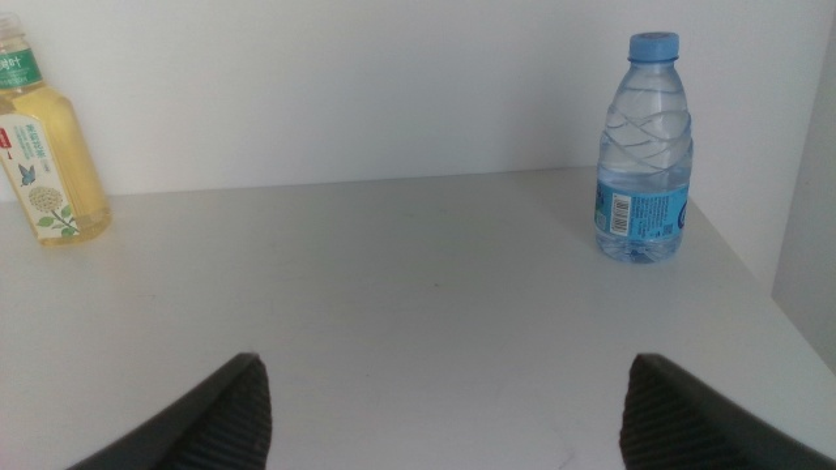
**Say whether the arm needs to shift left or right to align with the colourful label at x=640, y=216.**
right

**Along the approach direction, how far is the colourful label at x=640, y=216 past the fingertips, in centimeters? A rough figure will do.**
30cm

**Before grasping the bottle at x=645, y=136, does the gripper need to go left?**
no

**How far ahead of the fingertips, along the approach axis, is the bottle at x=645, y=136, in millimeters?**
304mm

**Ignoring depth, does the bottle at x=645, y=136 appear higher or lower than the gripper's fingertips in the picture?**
higher

